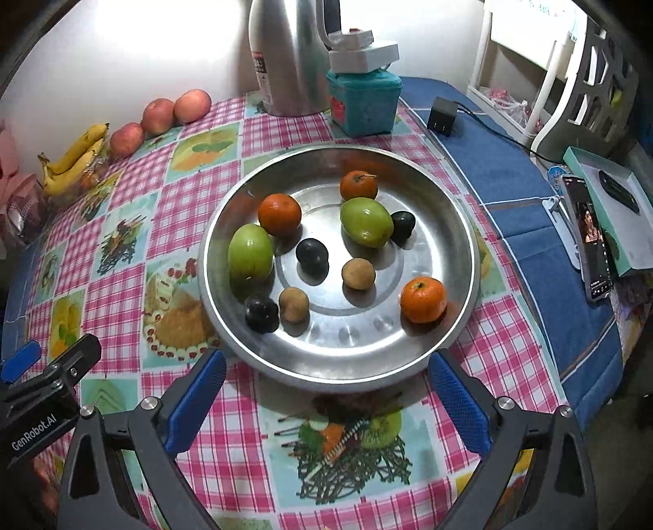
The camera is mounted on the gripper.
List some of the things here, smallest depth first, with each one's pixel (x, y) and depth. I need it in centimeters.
- green fruit: [382, 431]; 14.6 cm
- black plum: [261, 313]; 18.0 cm
- green fruit: [250, 253]; 18.6 cm
- round metal tray: [356, 337]; 18.8 cm
- green fruit: [366, 221]; 19.4 cm
- black plum: [312, 255]; 19.8 cm
- black plum: [404, 221]; 20.7 cm
- teal plastic container: [362, 105]; 24.1 cm
- black power adapter: [443, 112]; 26.3 cm
- red apple: [158, 117]; 31.8 cm
- red apple: [194, 104]; 32.1 cm

